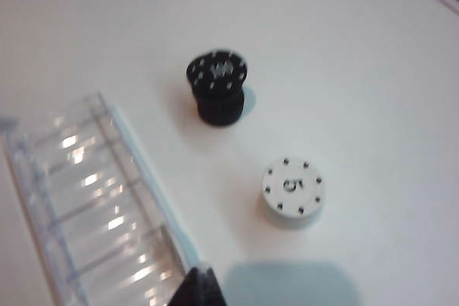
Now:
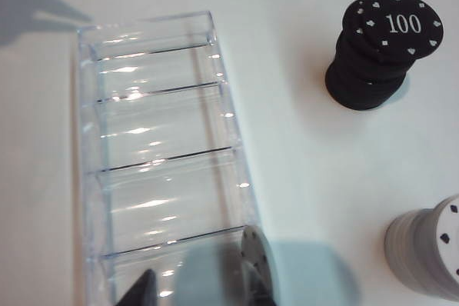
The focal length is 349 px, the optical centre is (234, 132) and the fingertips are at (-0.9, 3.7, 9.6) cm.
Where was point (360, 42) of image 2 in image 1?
[198, 89]
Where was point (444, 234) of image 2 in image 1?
[267, 187]
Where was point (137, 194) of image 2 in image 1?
[82, 232]
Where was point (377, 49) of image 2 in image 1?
[209, 90]
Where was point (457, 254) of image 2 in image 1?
[276, 196]
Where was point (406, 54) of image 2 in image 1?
[226, 89]
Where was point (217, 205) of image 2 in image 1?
[142, 219]
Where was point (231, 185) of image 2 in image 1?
[148, 203]
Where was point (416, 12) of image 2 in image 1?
[227, 61]
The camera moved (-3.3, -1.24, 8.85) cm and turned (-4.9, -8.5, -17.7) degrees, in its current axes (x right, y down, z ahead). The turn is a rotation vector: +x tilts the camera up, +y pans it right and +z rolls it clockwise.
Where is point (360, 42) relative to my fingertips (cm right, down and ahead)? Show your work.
In image 1: (198, 89)
Lens distortion: small
Without the rotation = (198, 89) rotated by (4.9, 8.5, 17.7) degrees = (269, 58)
Parallax in x = 269 − 360 = -91 px
Pixels from centre = 269 − 234 = 35 px
Depth = (focal length × move right − pixels from centre × move ahead) / parallax = (349 × (-3.3) − 35 × 8.85) / (-91) = (-1151.7 − 309.75) / (-91) = -1461.45 / (-91) = 16.1 cm
Right of the camera = (x − centre x) × depth / focal length = (360 − 234) × 16.1 / 349 = 5.8 cm
Down from the camera = (y − centre y) × depth / focal length = (42 − 132) × 16.1 / 349 = -4.2 cm
From the fingertips = (right, down, depth) − fingertips = (5.8, -4.2, 16.1) − (-0.9, 3.7, 9.6) = (6.7, -7.9, 6.5) cm
Between the fingers? no
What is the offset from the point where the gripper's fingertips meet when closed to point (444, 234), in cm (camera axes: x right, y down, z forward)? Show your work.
In image 1: (267, 187)
Lens distortion: small
Without the rotation = (267, 187) rotated by (4.9, 8.5, 17.7) degrees = (305, 174)
Parallax in x = 305 − 444 = -139 px
Pixels from centre = 305 − 234 = 71 px
Depth = (focal length × move right − pixels from centre × move ahead) / parallax = (349 × (-3.3) − 71 × 8.85) / (-139) = (-1151.7 − 628.35) / (-139) = -1780.05 / (-139) = 12.8 cm
Right of the camera = (x − centre x) × depth / focal length = (444 − 234) × 12.8 / 349 = 7.7 cm
Down from the camera = (y − centre y) × depth / focal length = (234 − 132) × 12.8 / 349 = 3.7 cm
From the fingertips = (right, down, depth) − fingertips = (7.7, 3.7, 12.8) − (-0.9, 3.7, 9.6) = (8.6, 0.0, 3.2) cm
Between the fingers? no
